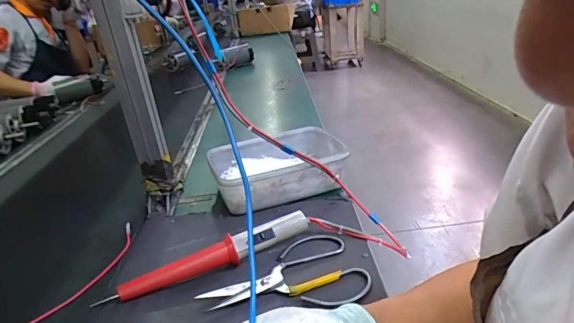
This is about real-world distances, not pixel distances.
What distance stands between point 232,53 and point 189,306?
50.52 inches

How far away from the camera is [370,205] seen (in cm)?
214.8

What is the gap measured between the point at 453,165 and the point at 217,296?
204.1 cm

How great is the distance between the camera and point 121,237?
1.958 ft

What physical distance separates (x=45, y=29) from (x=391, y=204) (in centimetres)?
191.9

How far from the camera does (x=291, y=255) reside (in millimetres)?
514

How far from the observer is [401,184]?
7.361ft

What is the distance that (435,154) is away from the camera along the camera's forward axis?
2421mm

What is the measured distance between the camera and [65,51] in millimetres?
1798

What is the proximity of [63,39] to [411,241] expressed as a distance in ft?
6.21

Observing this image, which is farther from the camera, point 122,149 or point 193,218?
point 122,149

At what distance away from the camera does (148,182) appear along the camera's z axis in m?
0.64

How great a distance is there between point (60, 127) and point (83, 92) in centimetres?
34.1

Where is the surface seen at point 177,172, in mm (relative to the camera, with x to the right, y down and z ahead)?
(-220, 23, 780)

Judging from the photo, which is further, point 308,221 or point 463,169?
point 463,169

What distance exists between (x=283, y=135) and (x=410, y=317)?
1.570 ft

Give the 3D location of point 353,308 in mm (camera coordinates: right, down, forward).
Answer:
(50, 111, 293)

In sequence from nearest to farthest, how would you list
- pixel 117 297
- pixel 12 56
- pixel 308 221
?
pixel 117 297 < pixel 308 221 < pixel 12 56

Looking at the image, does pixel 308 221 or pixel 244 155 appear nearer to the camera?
pixel 308 221

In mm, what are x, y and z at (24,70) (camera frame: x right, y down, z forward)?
(-1171, -405, 1732)

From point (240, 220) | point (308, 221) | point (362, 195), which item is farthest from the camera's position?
point (362, 195)

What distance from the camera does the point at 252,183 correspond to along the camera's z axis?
1.919 ft

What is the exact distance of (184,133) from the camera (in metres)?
0.96
